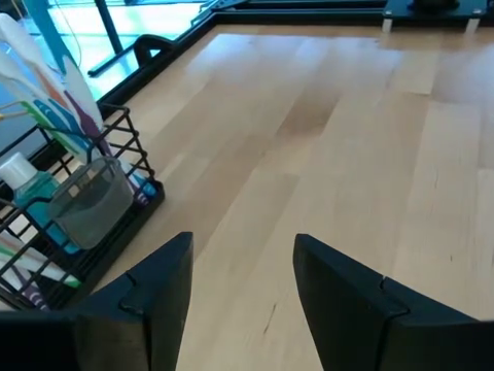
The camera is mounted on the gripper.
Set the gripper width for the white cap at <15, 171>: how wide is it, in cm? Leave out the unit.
2.2
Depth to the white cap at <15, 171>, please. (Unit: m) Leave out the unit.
0.251
